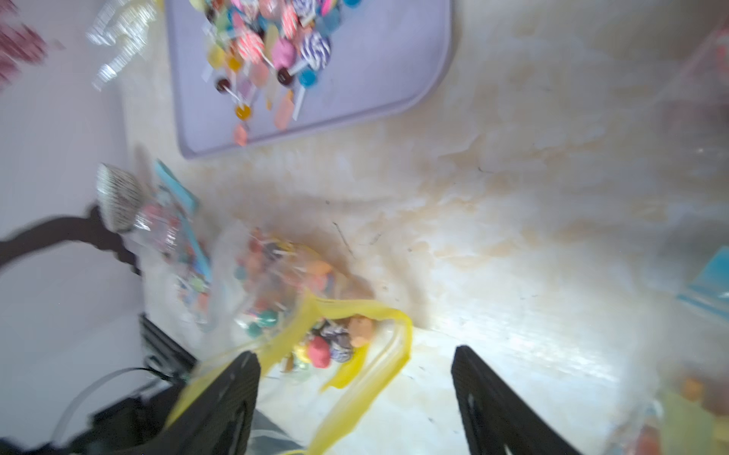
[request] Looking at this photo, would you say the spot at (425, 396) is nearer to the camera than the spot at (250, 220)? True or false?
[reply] True.
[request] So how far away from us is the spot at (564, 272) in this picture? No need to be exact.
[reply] Approximately 14 centimeters.
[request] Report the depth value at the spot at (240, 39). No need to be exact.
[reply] Approximately 26 centimeters.
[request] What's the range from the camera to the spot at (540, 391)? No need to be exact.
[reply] Approximately 15 centimeters.
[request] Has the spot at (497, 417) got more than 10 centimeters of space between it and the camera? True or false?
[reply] False.
